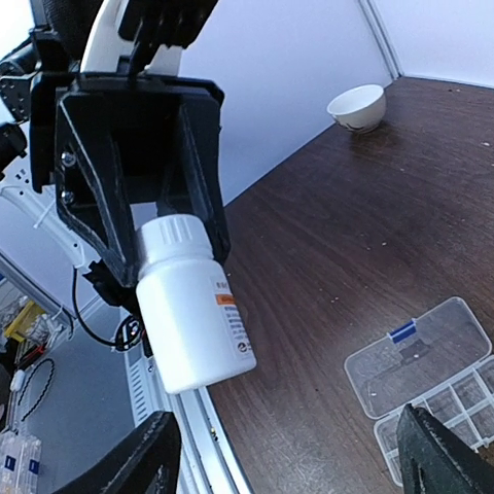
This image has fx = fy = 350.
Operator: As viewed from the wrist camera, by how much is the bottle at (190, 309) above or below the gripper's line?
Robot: 0.028 metres up.
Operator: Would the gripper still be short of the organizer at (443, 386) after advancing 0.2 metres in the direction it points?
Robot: No.
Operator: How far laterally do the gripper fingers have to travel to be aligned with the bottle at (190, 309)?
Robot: 0.029 metres left.
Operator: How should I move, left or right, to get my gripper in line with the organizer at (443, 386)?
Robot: Right.
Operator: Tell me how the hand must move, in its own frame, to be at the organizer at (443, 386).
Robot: 0.138 metres right, 0.134 metres down, 0.133 metres forward.
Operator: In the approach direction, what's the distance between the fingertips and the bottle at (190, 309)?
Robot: 0.023 metres.
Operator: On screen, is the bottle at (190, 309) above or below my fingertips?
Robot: Above.
